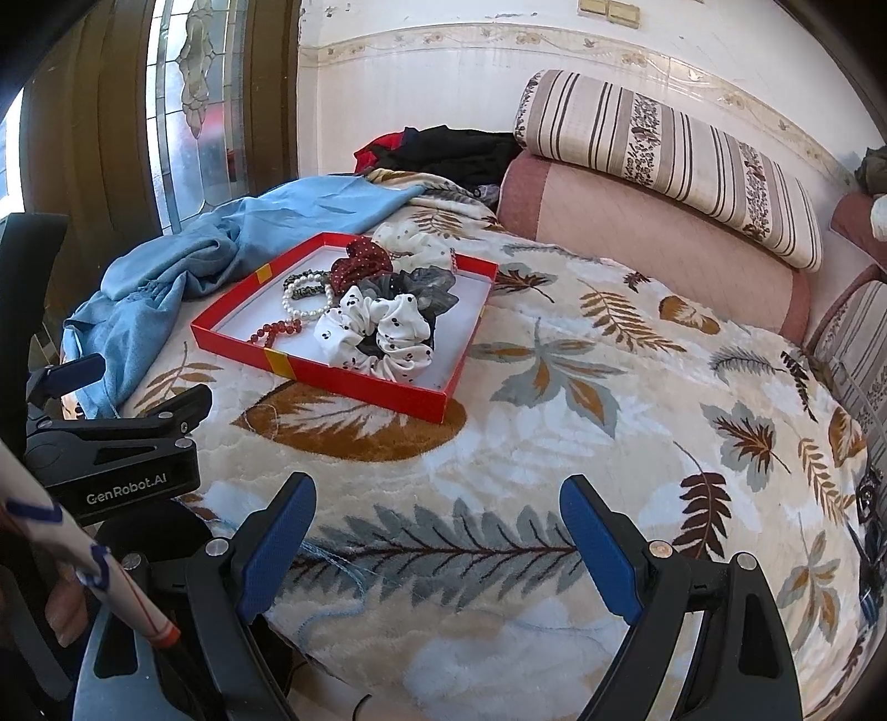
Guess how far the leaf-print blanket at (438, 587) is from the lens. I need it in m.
0.166 m or so.
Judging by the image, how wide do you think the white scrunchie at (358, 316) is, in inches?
I'd estimate 2.2 in.
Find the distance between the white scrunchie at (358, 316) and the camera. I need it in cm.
About 23.9 cm.
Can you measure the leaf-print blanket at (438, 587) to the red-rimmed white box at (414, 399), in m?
My estimate is 0.127 m.
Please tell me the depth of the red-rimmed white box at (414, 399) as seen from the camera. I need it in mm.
That's 239 mm.
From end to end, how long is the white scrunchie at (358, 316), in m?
0.081 m.
